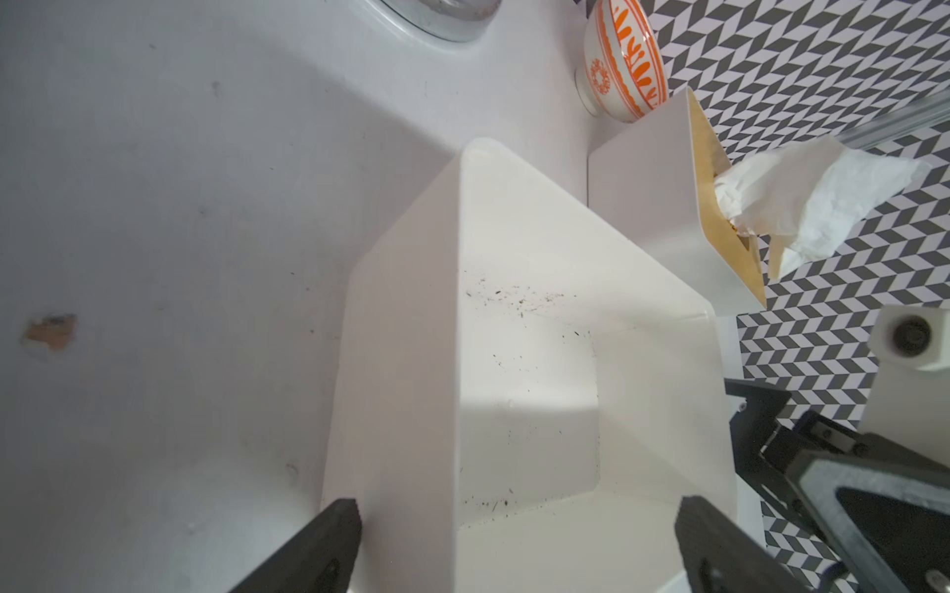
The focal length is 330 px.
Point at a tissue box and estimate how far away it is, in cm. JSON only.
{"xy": [651, 171], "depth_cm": 27.4}
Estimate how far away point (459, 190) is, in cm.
9.1
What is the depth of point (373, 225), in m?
0.173
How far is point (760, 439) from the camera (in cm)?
24.8
